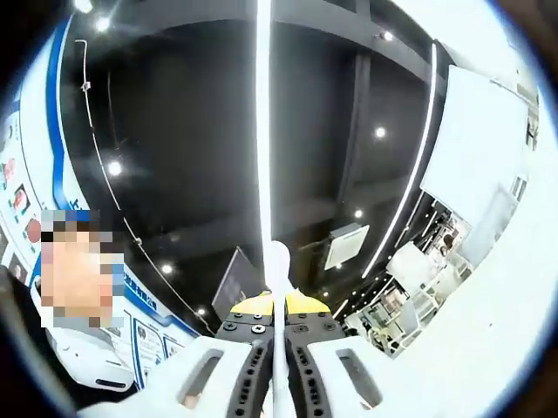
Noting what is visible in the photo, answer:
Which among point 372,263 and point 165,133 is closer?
point 165,133

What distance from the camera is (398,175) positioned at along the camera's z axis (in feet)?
10.792

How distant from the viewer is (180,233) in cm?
229.9

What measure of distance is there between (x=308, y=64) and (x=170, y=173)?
6.995 ft

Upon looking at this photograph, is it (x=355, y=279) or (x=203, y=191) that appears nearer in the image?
(x=203, y=191)

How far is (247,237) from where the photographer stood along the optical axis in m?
2.808

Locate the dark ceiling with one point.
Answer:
(192, 157)

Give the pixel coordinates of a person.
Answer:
(87,348)

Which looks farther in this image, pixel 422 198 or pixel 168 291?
pixel 422 198

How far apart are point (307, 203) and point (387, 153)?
1830mm

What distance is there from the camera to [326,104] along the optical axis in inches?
82.77

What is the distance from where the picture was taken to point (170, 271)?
2.504 m

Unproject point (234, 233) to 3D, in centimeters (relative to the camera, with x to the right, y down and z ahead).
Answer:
(-67.8, 33.4, 268.2)

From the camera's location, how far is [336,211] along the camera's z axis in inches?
125.55

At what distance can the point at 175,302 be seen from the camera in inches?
110.74

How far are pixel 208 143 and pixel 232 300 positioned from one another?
1.673 metres

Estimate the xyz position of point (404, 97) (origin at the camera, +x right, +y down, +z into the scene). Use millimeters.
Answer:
(2241, -2046, 2253)

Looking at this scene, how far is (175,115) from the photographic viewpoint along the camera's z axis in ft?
5.064

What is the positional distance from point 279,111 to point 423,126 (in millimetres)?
3290

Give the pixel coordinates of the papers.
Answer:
[276,261]
